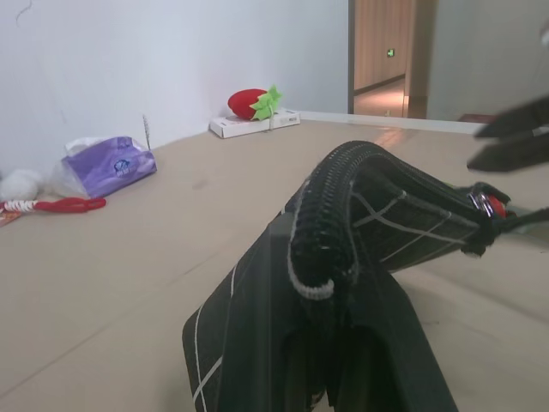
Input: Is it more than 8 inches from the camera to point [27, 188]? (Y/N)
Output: Y.
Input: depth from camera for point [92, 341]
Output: About 22.5 centimeters.
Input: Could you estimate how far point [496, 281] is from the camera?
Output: About 23.3 centimeters.
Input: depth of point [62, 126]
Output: About 54.1 centimeters.
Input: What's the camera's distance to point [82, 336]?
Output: About 23.0 centimeters.
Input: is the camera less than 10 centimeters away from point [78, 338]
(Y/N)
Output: N.
